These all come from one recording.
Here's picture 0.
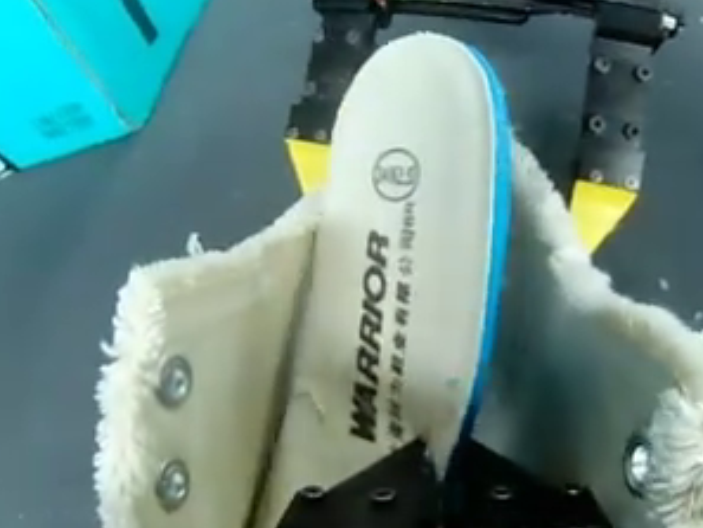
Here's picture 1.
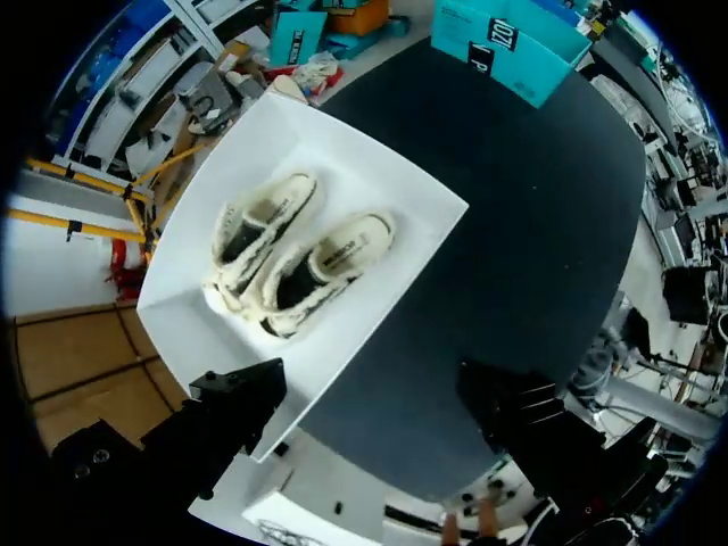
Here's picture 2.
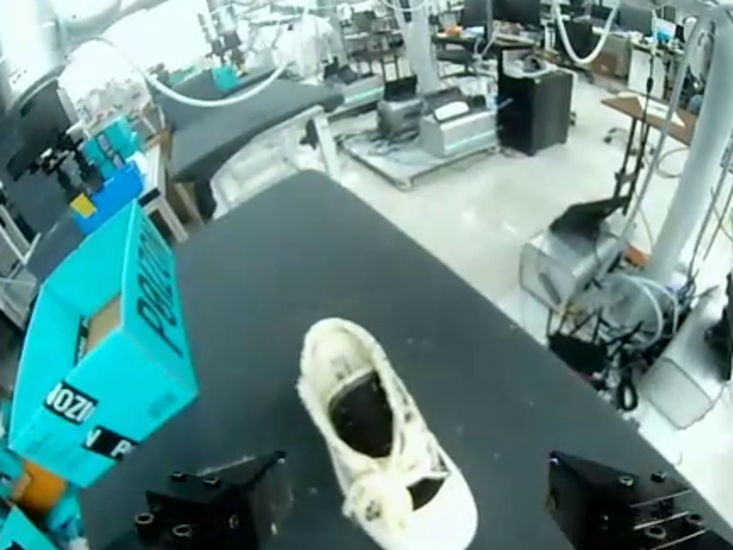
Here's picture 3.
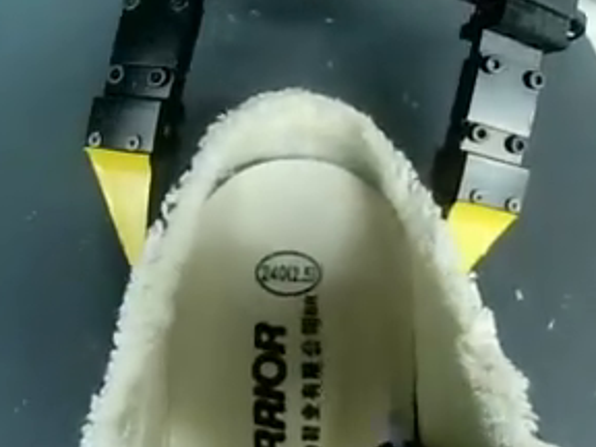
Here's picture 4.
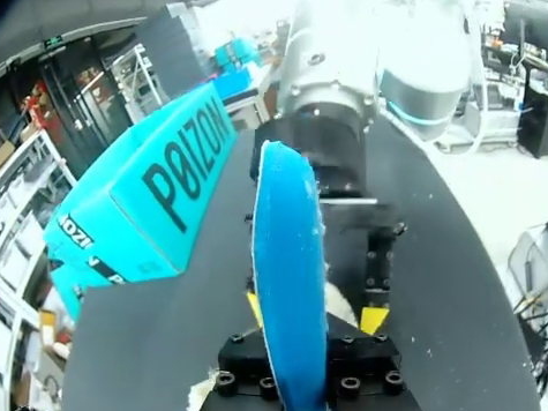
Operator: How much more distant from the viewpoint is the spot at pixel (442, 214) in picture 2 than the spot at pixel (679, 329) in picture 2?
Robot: 40.2 inches, approximately.
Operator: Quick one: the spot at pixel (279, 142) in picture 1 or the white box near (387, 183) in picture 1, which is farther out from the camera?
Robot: the spot at pixel (279, 142) in picture 1
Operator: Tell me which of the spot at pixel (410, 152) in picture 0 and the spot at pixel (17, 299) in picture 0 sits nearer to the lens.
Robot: The spot at pixel (410, 152) in picture 0.
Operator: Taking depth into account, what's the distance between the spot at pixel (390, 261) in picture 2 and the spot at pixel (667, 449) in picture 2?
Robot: I get 42.0 inches.
